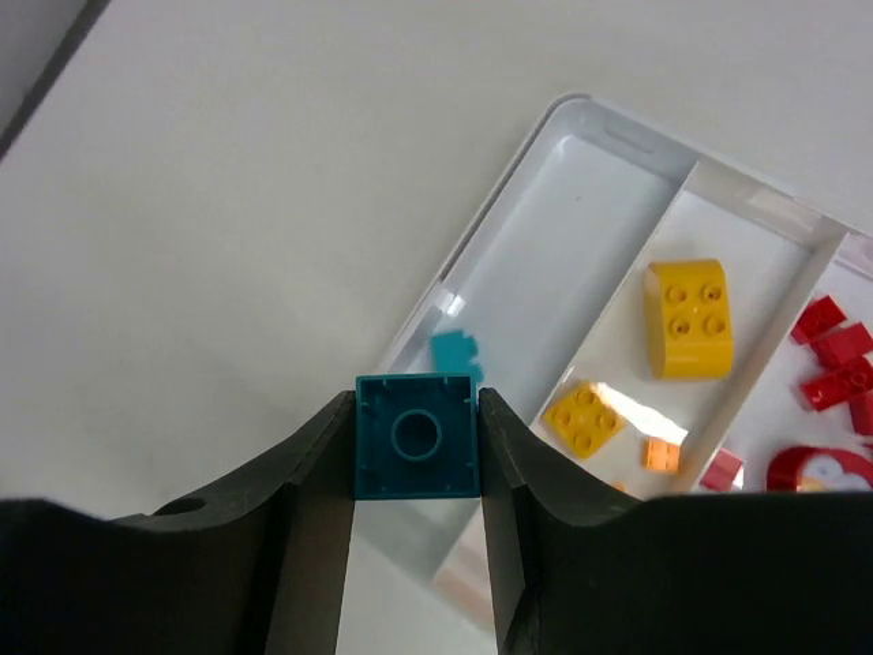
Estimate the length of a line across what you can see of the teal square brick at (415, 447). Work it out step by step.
True size ≈ 3.2 cm
Edge pixels: (414, 374), (417, 498)
Size in pixels = sqrt((417 - 414)^2 + (498 - 374)^2) = 124 px
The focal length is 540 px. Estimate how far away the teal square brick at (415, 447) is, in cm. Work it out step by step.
Depth = focal length * true size / size in pixels = 540 * 3.2 / 124 = 13.9 cm
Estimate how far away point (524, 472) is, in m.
0.087
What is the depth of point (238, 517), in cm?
6.4
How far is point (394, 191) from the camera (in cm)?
34.9
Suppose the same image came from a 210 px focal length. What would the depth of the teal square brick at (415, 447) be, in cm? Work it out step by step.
Depth = focal length * true size / size in pixels = 210 * 3.2 / 124 = 5.4 cm
